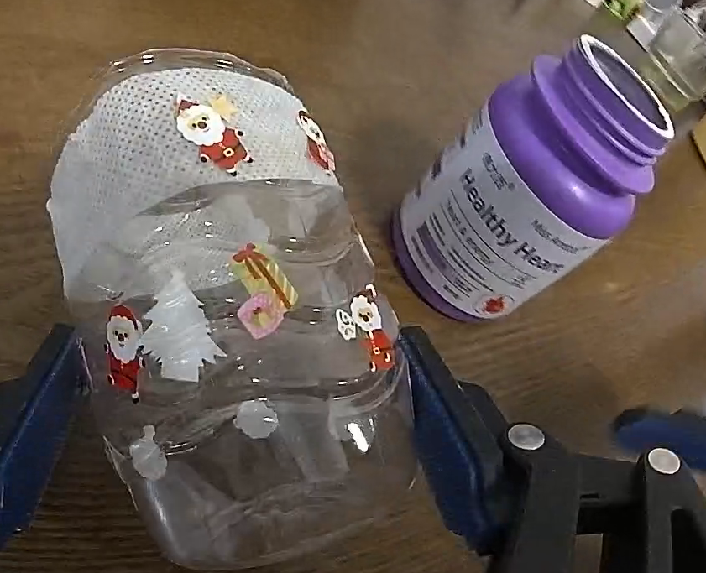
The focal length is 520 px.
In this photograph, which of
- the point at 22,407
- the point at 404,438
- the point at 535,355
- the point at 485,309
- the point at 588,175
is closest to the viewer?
the point at 22,407

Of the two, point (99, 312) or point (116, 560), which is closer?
point (99, 312)

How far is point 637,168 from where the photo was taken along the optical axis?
0.448 feet

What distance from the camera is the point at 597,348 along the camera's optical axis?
23.5 centimetres

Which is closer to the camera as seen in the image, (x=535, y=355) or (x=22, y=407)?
(x=22, y=407)

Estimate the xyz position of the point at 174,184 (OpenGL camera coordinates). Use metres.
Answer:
(-0.031, 0.018, -0.085)

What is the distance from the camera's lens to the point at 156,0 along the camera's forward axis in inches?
8.00

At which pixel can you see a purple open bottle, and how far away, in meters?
[533, 200], 0.141 meters

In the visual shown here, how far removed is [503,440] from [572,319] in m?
0.169

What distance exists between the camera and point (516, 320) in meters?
0.214

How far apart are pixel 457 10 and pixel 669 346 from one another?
27.8 centimetres

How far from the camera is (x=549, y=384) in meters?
0.208

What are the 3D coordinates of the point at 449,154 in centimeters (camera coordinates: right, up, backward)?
(3.3, 4.2, -16.7)

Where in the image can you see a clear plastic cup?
(231, 309)

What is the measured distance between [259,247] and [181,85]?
0.113 ft

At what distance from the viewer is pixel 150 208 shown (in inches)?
3.33

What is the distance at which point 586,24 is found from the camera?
526 mm

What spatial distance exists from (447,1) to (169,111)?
33.8 centimetres

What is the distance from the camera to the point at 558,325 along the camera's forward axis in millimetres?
227
